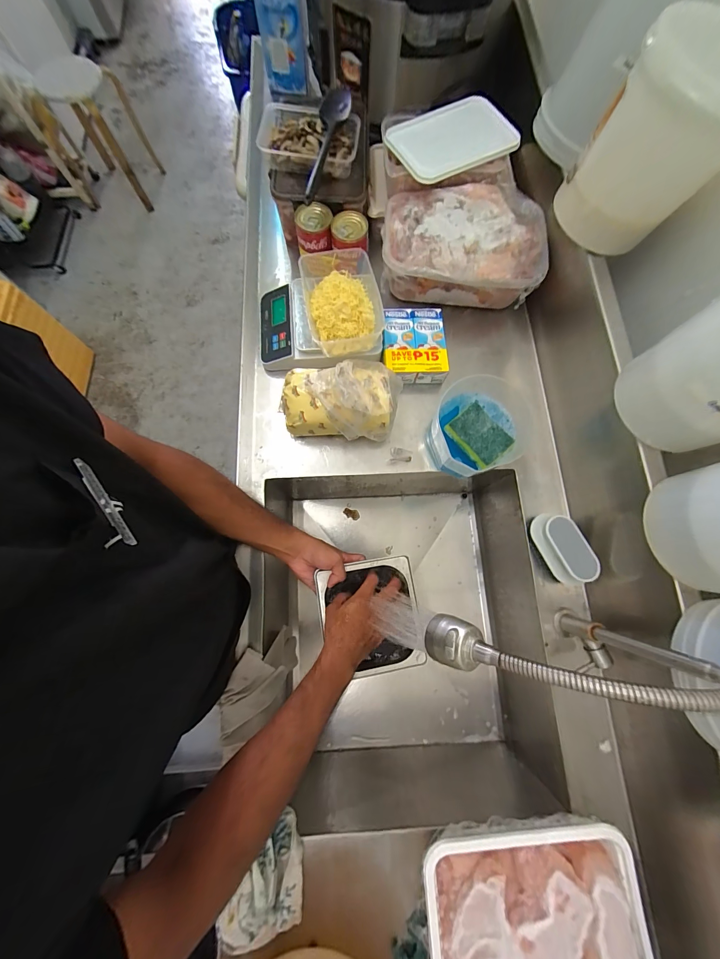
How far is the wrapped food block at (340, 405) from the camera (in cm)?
54.4
